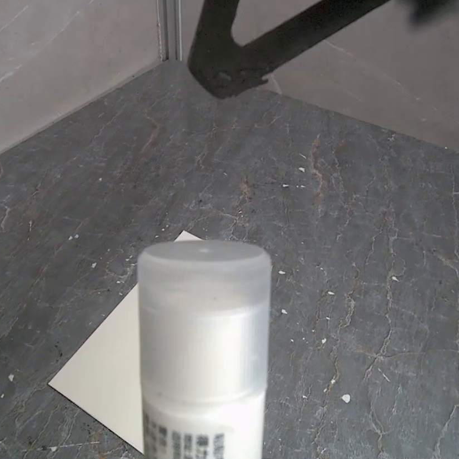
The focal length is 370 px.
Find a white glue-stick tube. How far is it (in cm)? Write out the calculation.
Position in the image: (206, 422)
Edge pixels: (144, 433), (262, 433)
Apparent span = 262 − 144 = 118 px
Physical span ≈ 2.2 cm
Depth = focal length × physical span ÷ apparent span = 370 × 2.2 ÷ 118 = 6.9 cm
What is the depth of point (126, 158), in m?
0.55
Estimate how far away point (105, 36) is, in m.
0.67
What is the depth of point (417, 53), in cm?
58.4
